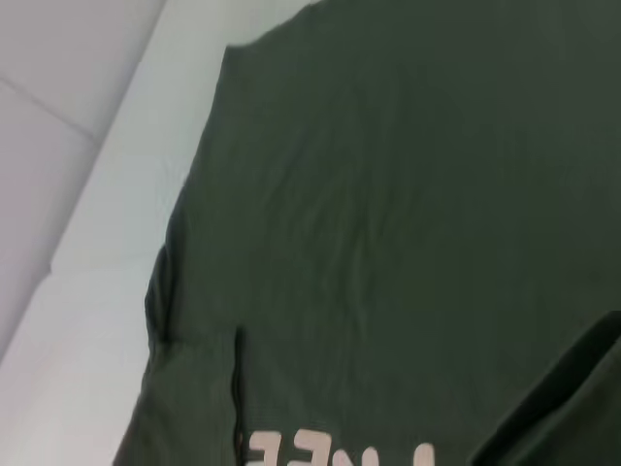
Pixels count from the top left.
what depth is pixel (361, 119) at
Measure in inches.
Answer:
roughly 20.0 inches
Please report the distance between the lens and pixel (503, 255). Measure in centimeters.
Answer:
roughly 35.1 centimeters
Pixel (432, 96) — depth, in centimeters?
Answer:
roughly 46.2 centimeters
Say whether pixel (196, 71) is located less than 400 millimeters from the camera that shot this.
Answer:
no
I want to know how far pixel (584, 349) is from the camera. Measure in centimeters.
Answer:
roughly 29.4 centimeters
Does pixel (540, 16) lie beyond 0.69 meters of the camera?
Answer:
no
